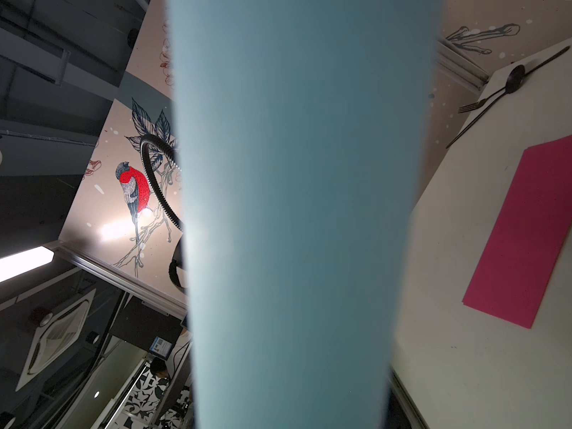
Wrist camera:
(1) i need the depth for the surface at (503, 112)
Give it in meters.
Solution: about 0.578 m
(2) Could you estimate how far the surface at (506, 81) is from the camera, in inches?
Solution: about 24.4 in
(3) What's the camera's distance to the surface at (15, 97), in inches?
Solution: about 79.1 in
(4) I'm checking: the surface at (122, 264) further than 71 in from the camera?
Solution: no
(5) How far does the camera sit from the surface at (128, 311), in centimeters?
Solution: about 86.3 cm
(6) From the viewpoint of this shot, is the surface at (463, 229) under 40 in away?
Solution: yes
